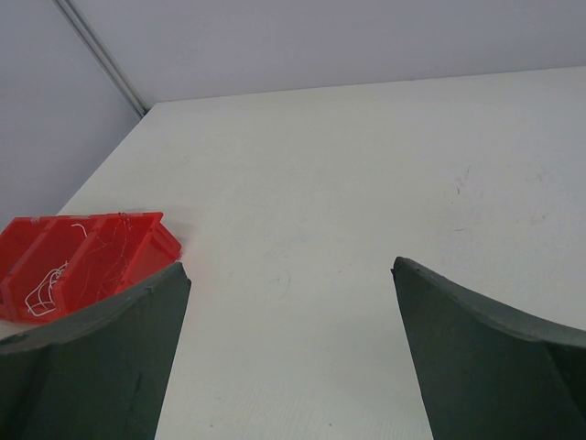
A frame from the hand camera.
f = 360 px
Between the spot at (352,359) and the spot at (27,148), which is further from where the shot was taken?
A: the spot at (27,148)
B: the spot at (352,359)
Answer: A
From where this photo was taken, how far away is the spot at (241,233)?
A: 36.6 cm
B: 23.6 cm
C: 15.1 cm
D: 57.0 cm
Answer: D
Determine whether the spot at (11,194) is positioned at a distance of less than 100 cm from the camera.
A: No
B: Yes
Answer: B
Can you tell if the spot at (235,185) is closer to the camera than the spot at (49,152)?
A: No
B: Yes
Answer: B
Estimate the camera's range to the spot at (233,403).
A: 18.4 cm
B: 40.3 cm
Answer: B
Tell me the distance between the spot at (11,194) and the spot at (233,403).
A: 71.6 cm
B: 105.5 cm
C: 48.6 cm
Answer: A
